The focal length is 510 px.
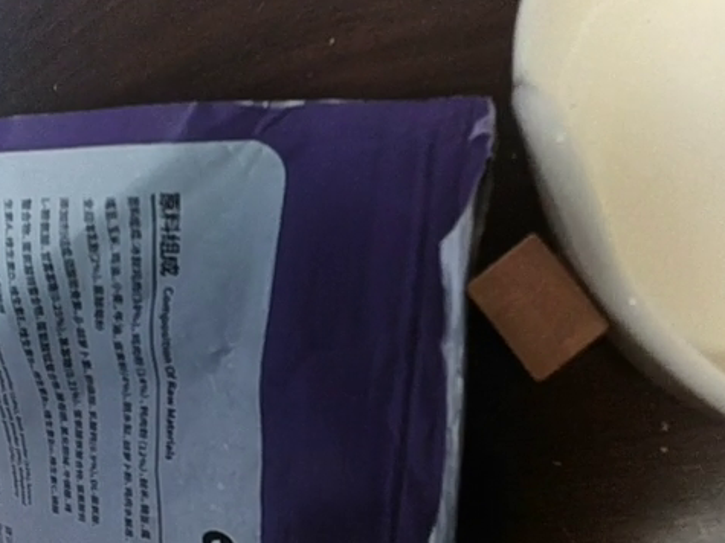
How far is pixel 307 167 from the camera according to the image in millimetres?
109

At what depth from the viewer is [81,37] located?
22.4cm

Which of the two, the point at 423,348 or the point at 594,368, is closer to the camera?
the point at 423,348

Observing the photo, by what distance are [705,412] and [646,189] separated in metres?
0.058

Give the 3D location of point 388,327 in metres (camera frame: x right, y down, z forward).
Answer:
(0.005, 0.011, 0.097)

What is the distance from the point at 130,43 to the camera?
0.205 meters

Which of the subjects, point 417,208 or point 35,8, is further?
point 35,8

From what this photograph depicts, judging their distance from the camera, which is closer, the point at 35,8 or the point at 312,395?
the point at 312,395

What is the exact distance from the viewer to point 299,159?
11.0cm

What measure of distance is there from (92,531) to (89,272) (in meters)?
0.073

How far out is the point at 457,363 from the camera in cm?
8.9

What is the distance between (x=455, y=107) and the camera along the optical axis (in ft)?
0.328

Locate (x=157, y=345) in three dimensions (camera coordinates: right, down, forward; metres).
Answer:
(-0.049, 0.017, 0.115)

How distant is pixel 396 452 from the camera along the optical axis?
0.306ft

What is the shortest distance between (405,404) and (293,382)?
2.5 cm

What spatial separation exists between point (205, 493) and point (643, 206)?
11.7cm

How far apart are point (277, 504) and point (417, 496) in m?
0.032

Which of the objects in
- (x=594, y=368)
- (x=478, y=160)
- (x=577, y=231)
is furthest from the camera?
(x=594, y=368)

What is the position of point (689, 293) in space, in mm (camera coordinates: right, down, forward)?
(65, 3, 88)

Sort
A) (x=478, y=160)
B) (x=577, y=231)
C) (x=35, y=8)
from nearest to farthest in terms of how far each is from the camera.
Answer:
(x=577, y=231) < (x=478, y=160) < (x=35, y=8)

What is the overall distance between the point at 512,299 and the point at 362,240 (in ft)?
0.109

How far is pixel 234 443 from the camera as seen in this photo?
0.355 feet

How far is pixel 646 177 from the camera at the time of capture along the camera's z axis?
9.4cm
